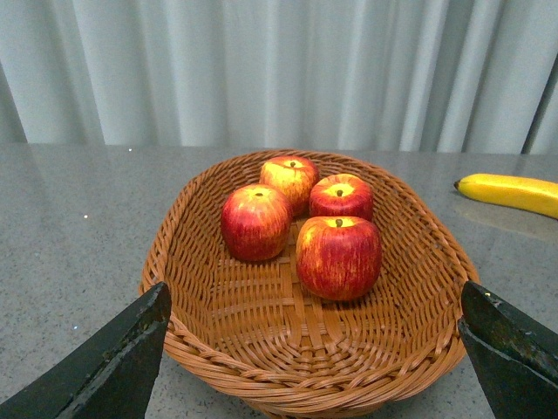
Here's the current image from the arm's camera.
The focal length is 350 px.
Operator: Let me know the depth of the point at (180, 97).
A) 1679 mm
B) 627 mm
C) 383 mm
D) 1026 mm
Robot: B
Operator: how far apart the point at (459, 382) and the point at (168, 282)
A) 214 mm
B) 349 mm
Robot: A
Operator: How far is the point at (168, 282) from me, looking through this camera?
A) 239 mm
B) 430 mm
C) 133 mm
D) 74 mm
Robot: A
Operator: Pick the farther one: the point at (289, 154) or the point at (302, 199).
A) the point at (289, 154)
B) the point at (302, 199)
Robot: A
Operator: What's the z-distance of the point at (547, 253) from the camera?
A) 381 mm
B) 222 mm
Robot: A
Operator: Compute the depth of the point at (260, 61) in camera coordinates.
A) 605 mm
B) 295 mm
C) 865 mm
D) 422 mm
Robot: A
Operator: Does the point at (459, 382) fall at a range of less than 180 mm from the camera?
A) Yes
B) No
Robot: B
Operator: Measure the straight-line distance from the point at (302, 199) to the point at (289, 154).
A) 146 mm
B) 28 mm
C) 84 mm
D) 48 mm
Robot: C
